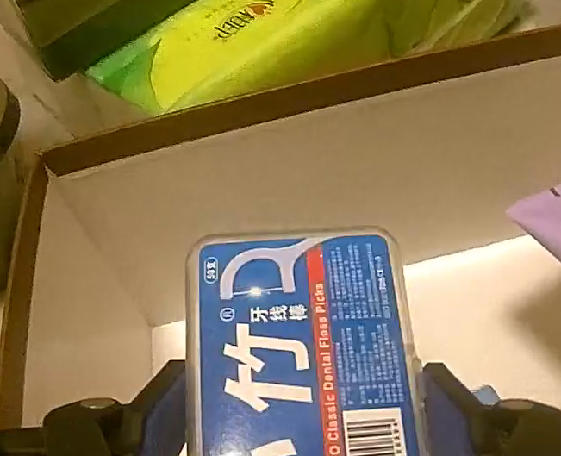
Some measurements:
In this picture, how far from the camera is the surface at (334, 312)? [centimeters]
Roughly 14.4 cm.
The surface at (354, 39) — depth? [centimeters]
Roughly 29.0 cm.
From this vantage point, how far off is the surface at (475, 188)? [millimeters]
Roughly 252 mm.
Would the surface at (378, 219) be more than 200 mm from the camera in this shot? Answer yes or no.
Yes.
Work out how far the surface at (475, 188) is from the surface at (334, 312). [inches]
Roughly 5.2 in.
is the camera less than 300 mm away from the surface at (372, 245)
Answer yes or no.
Yes.
